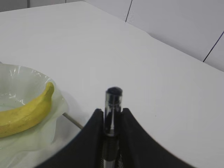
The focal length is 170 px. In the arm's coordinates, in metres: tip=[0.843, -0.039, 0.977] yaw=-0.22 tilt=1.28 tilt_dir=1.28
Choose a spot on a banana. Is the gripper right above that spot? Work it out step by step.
Banana: pixel (26, 114)
Where the gripper would land: (111, 113)
Offset right in the image ≈ -0.101 m
Offset up in the image ≈ 0.103 m
Image right, in the arm's axes = (cos(yaw), sin(yaw)) = (cos(-0.22), sin(-0.22)) = (0.976, -0.218)
Image up, in the arm's axes = (-sin(yaw), cos(yaw)) = (0.218, 0.976)
Move = offset right × image right + offset up × image up = -0.101 × (0.976, -0.218) + 0.103 × (0.218, 0.976) = (-0.076, 0.123) m
New position = tip + move = (0.843, -0.039) + (-0.076, 0.123) = (0.767, 0.084) m
Distance to move = √((-0.076)² + 0.123²) = 0.145 m
Lined up (within 0.02 m)? 0.145 ≥ 0.02, so no
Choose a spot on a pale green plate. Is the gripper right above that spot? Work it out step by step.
Pale green plate: pixel (21, 80)
Where the gripper would land: (111, 113)
Offset right in the image ≈ -0.139 m
Offset up in the image ≈ 0.187 m
Image right, in the arm's axes = (cos(yaw), sin(yaw)) = (cos(-0.22), sin(-0.22)) = (0.976, -0.218)
Image up, in the arm's axes = (-sin(yaw), cos(yaw)) = (0.218, 0.976)
Move = offset right × image right + offset up × image up = -0.139 × (0.976, -0.218) + 0.187 × (0.218, 0.976) = (-0.095, 0.213) m
New position = tip + move = (0.843, -0.039) + (-0.095, 0.213) = (0.748, 0.174) m
Distance to move = √((-0.095)² + 0.213²) = 0.233 m
Lined up (within 0.02 m)? 0.233 ≥ 0.02, so no
